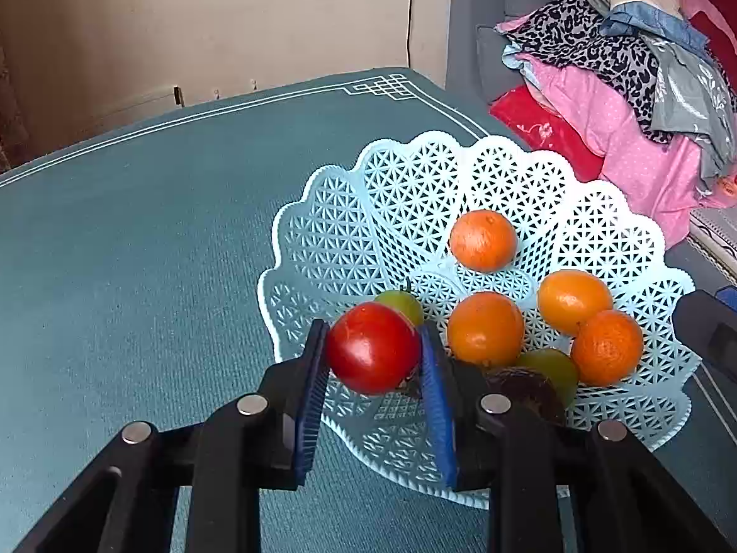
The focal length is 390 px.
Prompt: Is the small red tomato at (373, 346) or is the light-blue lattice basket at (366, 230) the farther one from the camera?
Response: the light-blue lattice basket

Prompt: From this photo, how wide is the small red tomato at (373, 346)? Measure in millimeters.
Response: 27 millimeters

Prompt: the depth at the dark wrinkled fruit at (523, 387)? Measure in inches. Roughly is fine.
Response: 5 inches

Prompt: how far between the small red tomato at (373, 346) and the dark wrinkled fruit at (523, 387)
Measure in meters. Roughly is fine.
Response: 0.06 meters

